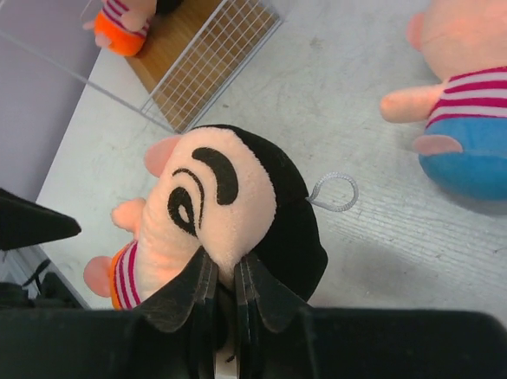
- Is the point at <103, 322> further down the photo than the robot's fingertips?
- Yes.
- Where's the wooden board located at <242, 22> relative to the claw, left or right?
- Right for the wooden board located at <242, 22>.
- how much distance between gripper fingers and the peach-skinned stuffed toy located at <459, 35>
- 0.213m away.
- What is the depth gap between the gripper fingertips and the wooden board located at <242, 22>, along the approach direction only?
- About 0.339m, forward only.
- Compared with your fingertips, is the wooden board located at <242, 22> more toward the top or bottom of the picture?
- The wooden board located at <242, 22> is closer to the top edge than the fingertips.
